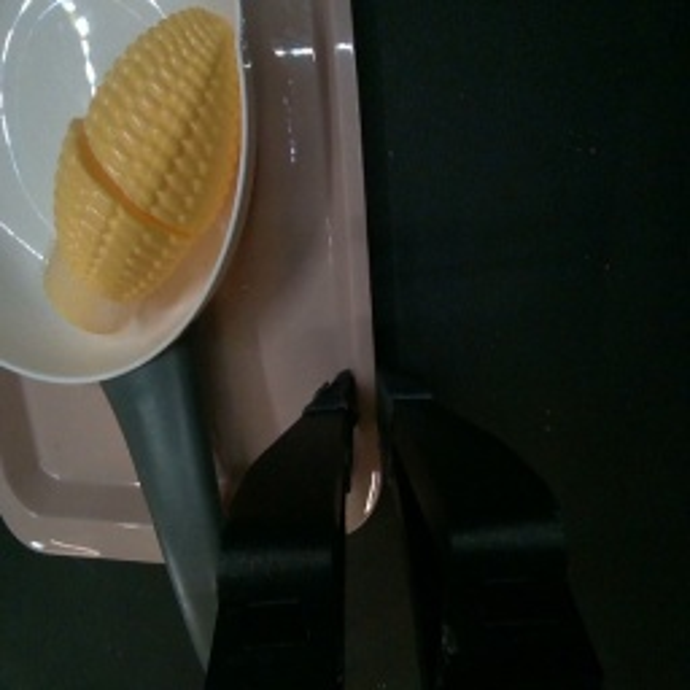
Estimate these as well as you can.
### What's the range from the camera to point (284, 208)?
14.1 centimeters

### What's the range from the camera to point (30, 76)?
13.2 centimeters

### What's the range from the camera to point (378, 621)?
17.2 centimeters

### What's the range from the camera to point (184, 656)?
18.8 centimeters

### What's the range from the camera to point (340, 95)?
13.3 centimeters

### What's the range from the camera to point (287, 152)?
13.8 centimeters

